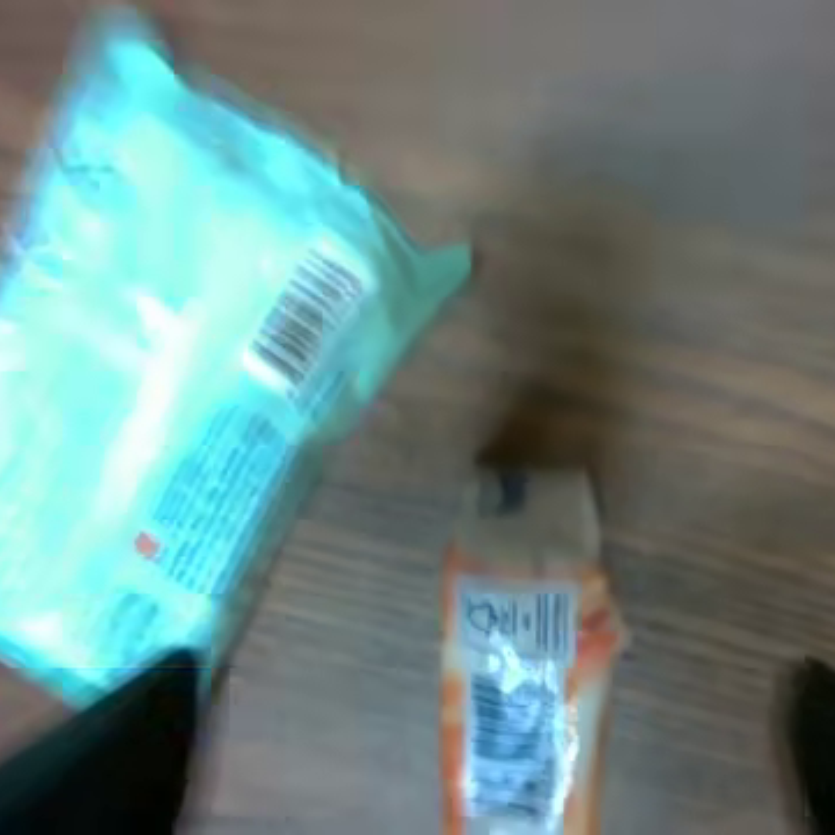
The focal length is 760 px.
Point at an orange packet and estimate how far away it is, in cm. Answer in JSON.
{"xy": [536, 634], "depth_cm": 11.4}
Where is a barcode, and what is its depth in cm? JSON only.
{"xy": [314, 309], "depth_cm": 14.2}
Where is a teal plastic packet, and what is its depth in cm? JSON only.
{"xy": [207, 298], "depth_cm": 14.3}
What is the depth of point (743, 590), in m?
0.17
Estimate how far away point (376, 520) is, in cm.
17.1
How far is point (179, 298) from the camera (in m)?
0.14
